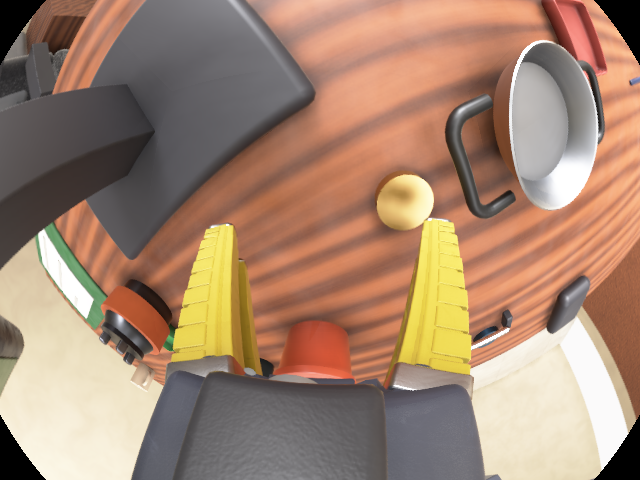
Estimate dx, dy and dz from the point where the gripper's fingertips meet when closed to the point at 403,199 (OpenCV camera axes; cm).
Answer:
(5.4, -3.3, 0.1)

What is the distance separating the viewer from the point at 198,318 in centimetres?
7.0

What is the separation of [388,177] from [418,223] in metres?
0.04

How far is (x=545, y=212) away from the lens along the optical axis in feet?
0.48

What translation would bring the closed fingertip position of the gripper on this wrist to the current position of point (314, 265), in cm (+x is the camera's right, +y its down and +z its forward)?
(-1.0, 1.9, 5.4)

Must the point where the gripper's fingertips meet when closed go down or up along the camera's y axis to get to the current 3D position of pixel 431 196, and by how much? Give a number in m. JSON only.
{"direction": "up", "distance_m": 0.036}

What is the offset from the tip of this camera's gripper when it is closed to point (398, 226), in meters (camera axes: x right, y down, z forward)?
(0.054, -0.015, 0.013)

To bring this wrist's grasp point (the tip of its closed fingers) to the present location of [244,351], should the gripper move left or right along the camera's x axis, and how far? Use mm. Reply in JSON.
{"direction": "left", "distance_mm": 41}

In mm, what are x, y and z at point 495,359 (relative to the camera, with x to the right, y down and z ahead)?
(2233, 1521, 1866)

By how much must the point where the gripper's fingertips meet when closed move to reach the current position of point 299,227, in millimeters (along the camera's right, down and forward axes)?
(-22, -15, 33)

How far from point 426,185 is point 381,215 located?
0.131 ft

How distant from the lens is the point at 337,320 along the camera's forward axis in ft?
0.80

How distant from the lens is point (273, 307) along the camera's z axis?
0.24 metres

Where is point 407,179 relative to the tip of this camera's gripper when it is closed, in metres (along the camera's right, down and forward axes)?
(0.055, -0.046, -0.008)

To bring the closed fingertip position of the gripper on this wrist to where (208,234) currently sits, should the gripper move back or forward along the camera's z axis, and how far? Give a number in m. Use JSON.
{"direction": "back", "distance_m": 0.021}

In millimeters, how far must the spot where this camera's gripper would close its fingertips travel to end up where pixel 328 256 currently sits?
48

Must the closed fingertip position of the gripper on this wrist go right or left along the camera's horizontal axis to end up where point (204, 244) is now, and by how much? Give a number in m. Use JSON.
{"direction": "left", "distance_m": 0.073}

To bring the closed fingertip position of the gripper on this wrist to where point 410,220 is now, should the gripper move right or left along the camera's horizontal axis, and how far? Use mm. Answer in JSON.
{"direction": "right", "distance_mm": 63}

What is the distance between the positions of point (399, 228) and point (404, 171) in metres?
0.04

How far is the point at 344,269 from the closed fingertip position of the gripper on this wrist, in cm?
6.1
